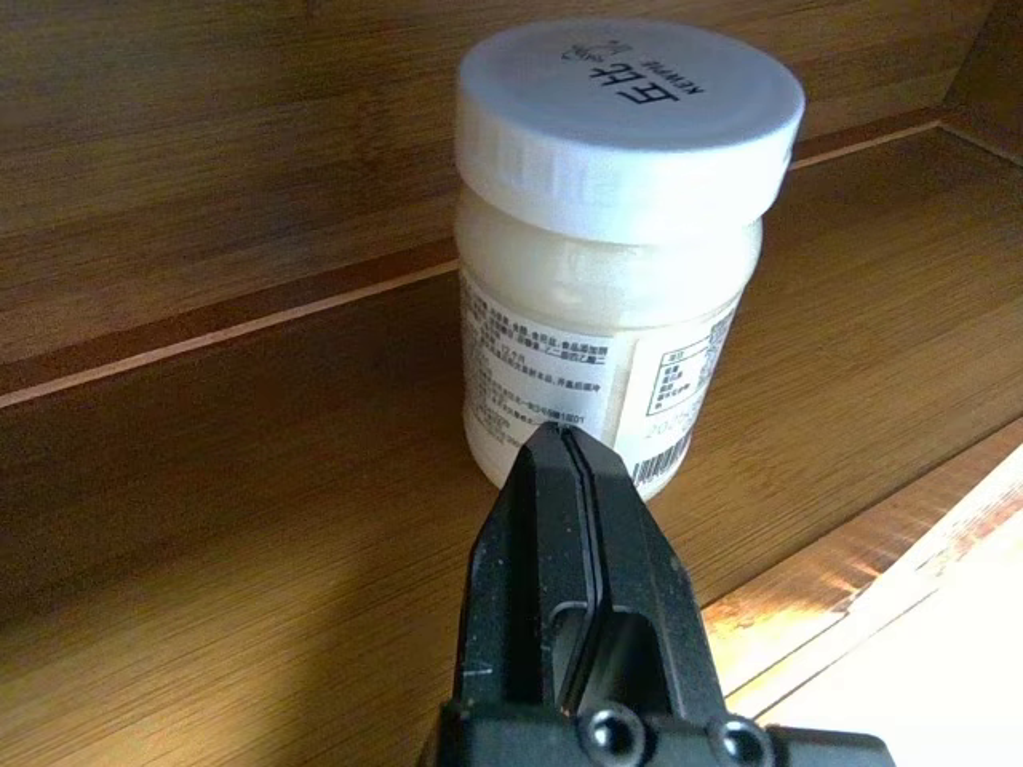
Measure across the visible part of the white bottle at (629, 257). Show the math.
Actual size: about 5.3 cm
Endpoints: (458, 242), (752, 268)
Size in the image = sqrt((752 - 458)^2 + (268 - 242)^2) = 295 px
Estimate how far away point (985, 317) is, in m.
0.220
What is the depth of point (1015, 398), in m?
0.191
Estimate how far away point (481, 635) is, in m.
0.068
